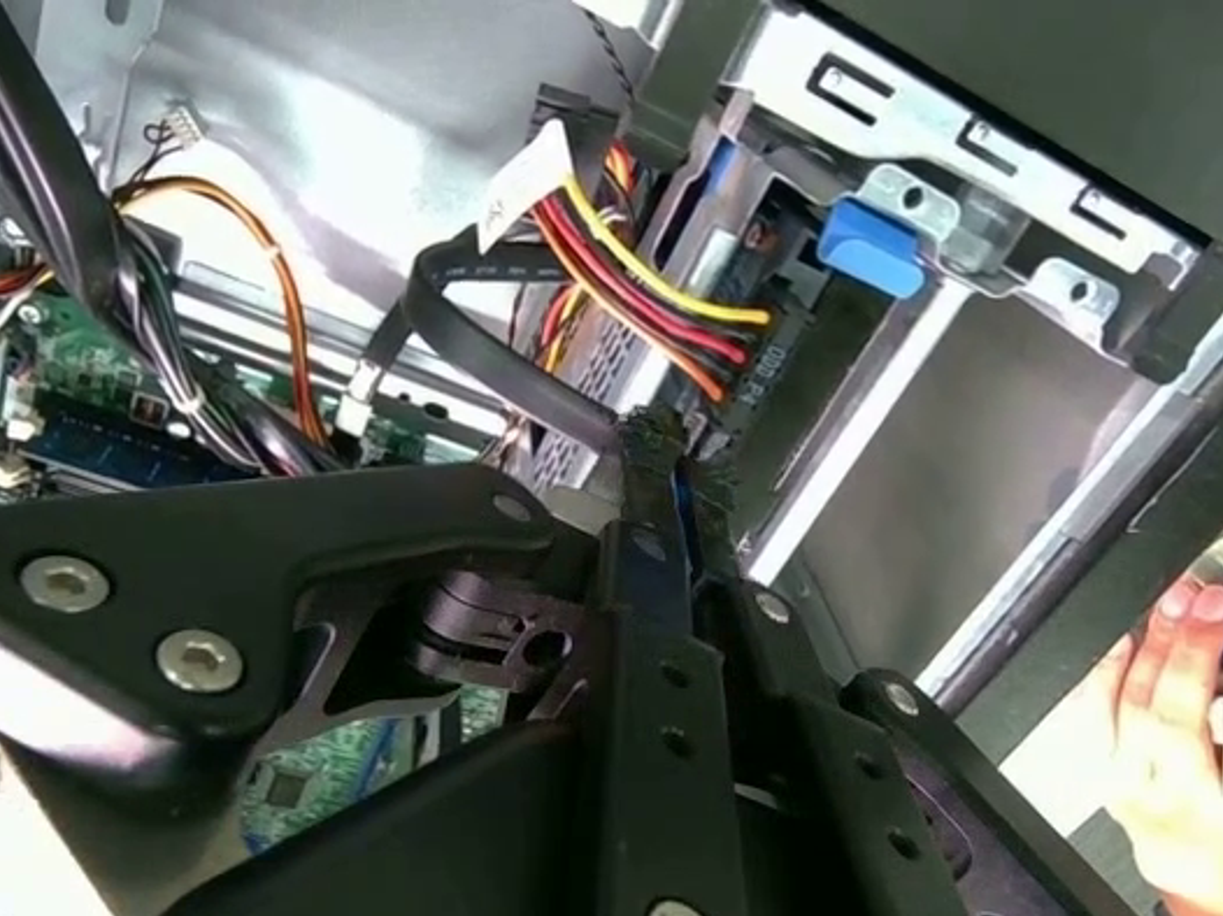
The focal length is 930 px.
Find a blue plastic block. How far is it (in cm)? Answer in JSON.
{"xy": [861, 242], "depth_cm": 14.2}
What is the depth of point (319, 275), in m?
0.296
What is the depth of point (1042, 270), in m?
0.152
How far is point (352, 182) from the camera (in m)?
0.282
